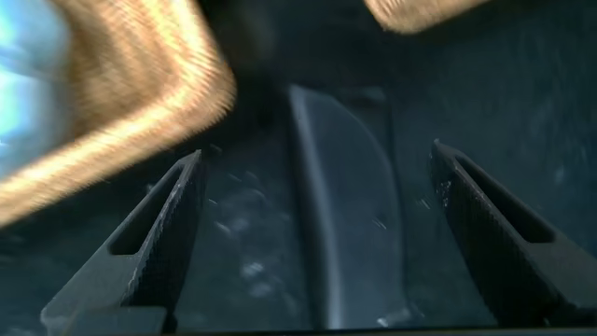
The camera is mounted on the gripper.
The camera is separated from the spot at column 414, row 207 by 21.6 cm.
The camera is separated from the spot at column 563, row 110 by 21.4 cm.
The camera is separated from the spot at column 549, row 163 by 21.7 cm.
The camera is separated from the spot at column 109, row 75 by 20.2 cm.
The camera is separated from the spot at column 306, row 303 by 21.8 cm.
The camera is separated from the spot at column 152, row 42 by 20.1 cm.
